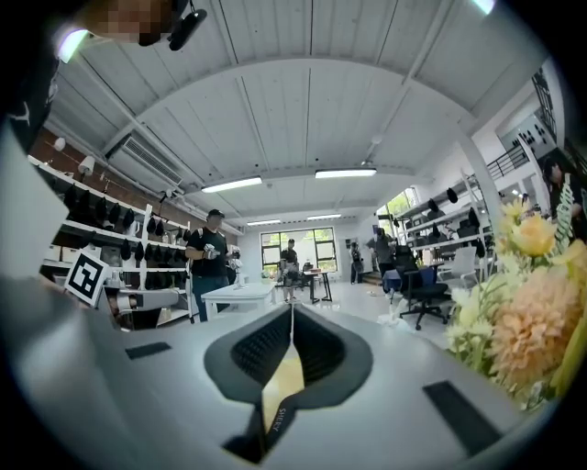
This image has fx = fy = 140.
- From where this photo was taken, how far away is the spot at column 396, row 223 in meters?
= 2.97
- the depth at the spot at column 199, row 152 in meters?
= 1.91
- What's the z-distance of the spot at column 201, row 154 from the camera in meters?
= 1.97
